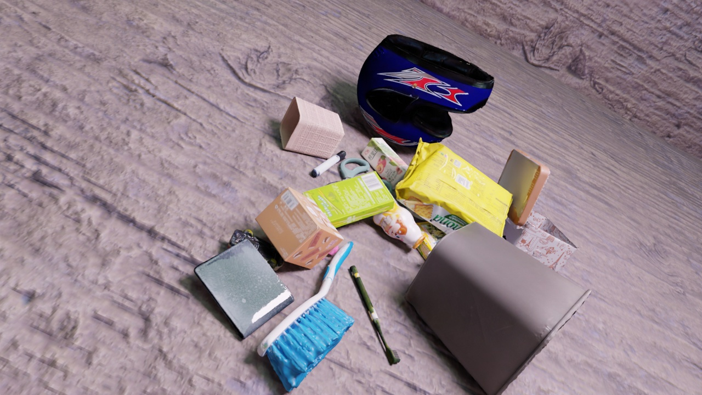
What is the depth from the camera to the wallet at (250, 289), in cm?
71.4
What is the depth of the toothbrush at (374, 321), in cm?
81.7
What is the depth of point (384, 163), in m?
1.13
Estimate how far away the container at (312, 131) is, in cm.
107.7
